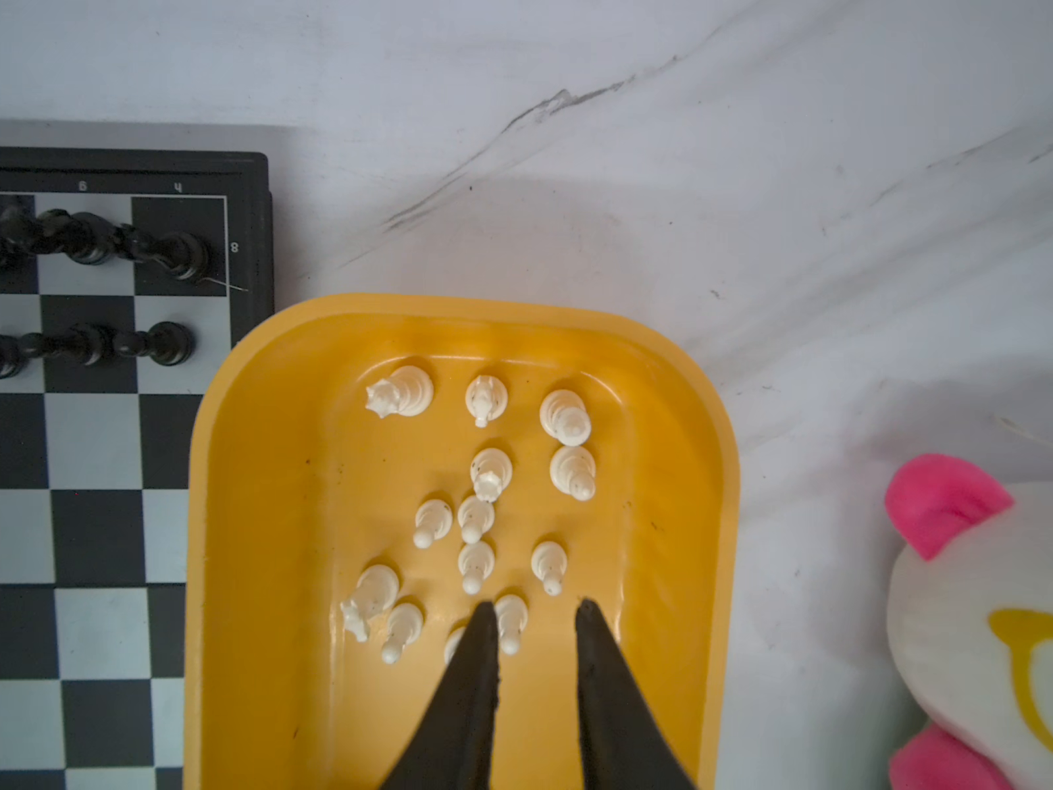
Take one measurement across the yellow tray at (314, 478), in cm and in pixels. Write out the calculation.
True size ≈ 16.2 cm
Edges: (189, 541), (734, 547)
Size in pixels = √((734 - 189)² + (547 - 541)²) = 545 px
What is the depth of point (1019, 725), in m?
0.14
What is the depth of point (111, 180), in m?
0.17
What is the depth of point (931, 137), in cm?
19.4
